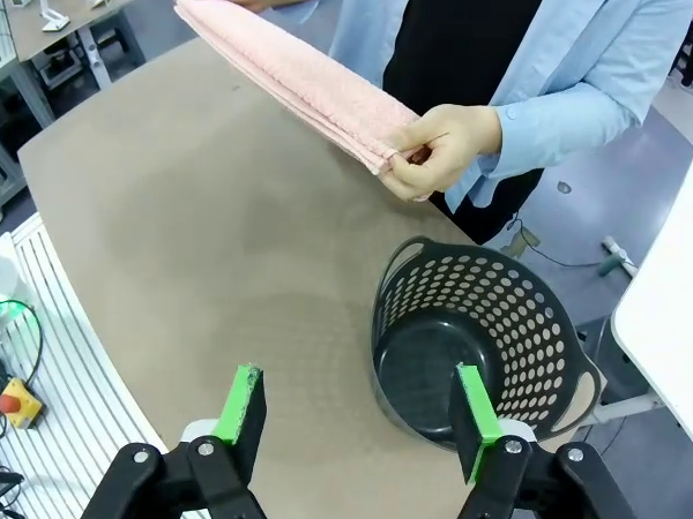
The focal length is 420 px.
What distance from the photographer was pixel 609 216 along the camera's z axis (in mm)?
1837

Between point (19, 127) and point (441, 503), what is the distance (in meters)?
2.51

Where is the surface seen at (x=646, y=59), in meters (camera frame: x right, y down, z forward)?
(0.383, -0.258, 0.393)

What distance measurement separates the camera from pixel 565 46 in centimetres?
41.1

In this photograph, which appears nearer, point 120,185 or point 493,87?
point 493,87

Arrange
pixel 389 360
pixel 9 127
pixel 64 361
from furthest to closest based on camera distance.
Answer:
pixel 9 127, pixel 64 361, pixel 389 360

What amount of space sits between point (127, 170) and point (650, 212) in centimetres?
240.2

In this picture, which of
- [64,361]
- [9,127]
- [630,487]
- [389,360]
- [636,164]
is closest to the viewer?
[389,360]

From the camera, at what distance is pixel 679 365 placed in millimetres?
638

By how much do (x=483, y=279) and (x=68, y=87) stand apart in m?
2.60

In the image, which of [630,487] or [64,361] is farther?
[630,487]

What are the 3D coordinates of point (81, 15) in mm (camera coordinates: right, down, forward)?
(-1095, -1018, 1270)

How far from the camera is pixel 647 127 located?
7.222 ft

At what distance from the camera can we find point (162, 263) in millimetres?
654

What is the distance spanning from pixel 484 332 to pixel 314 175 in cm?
39.9

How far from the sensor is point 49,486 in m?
0.59

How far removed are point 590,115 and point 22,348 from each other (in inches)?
43.70

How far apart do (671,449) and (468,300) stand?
1.71 meters

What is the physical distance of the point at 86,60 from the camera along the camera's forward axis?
6.486 feet

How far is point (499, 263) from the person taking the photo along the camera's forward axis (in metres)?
0.49

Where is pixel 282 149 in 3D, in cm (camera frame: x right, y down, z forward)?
(-12.1, -20.9, 76.9)

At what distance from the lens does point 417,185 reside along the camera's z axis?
1.278ft
